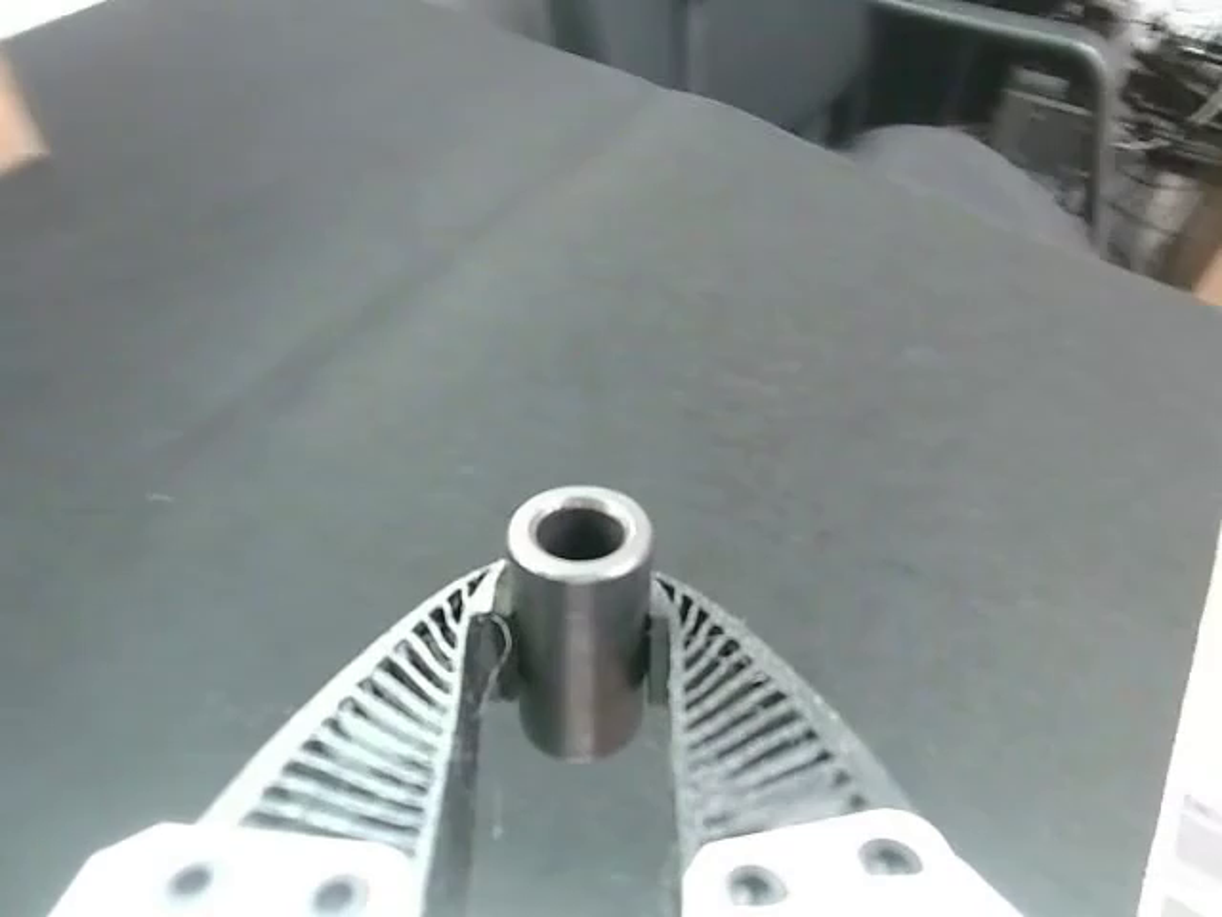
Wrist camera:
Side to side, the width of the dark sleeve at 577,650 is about 2.0 cm.
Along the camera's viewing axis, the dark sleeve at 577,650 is 11.7 cm out.
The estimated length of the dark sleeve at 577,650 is 4.1 cm.
